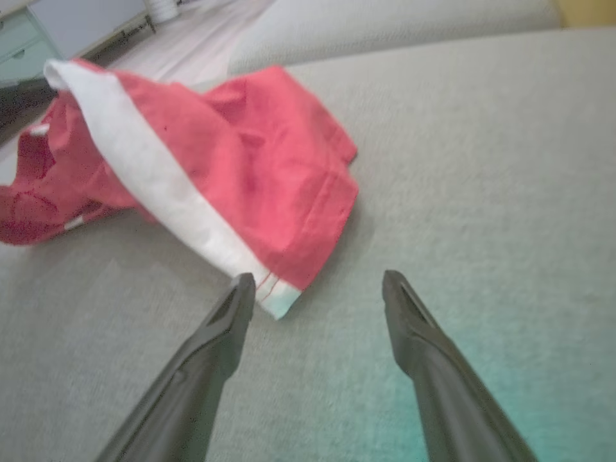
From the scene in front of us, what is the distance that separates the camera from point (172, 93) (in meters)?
0.17

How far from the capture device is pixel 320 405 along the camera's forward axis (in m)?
0.12

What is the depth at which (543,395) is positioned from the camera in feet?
0.33

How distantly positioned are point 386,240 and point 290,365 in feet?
0.24

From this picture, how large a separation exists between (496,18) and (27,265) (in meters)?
0.61

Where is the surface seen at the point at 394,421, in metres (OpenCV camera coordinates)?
(0.032, 0.070, 0.109)

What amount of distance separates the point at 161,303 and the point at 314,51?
19.61 inches

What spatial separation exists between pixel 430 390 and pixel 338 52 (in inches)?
21.92

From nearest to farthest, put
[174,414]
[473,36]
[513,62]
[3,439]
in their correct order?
1. [174,414]
2. [3,439]
3. [513,62]
4. [473,36]

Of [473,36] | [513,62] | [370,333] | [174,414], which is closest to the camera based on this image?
[174,414]

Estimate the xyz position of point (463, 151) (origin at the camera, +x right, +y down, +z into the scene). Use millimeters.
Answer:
(89, -46, 182)

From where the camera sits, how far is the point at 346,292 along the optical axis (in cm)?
14.4

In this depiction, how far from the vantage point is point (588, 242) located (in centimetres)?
12.9

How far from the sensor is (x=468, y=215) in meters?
0.15

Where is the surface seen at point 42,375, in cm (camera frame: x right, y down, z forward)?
(-14.7, 8.0, 16.6)

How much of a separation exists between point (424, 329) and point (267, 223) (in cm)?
8.9

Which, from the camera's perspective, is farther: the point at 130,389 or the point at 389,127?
the point at 389,127

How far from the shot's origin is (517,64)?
0.24 m

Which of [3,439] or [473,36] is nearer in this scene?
[3,439]

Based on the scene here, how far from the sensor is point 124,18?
244.1 cm

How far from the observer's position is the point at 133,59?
2274 millimetres

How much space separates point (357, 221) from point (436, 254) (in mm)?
44
